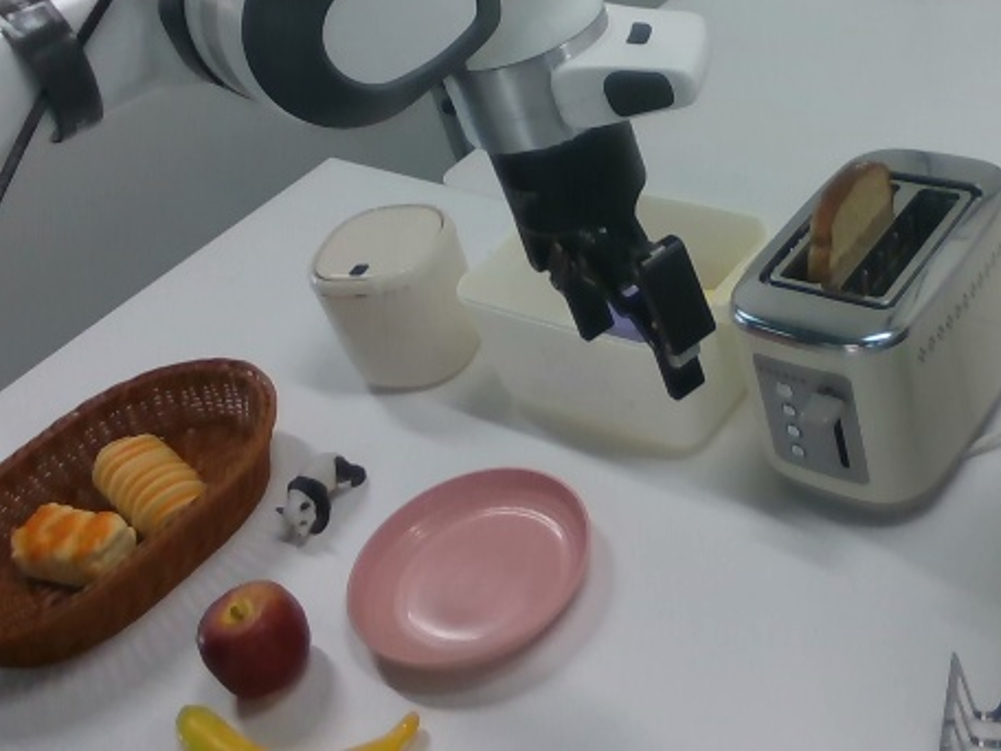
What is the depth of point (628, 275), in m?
0.698
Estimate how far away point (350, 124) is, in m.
0.576
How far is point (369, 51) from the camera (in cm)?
55.2
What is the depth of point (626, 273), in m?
0.694
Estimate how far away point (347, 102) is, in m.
0.560
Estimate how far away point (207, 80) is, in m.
0.637
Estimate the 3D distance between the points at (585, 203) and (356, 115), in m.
0.140
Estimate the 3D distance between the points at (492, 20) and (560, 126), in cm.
6.9
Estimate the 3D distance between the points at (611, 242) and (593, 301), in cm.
11.5
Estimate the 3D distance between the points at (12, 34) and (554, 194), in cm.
25.3
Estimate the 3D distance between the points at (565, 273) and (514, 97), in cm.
15.3
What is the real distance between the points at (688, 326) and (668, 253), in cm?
4.5
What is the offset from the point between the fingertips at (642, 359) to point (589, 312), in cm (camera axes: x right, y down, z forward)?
-3.2, -2.5, 2.3
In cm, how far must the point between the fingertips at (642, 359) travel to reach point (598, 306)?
4.7
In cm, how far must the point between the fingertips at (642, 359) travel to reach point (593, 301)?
4.9
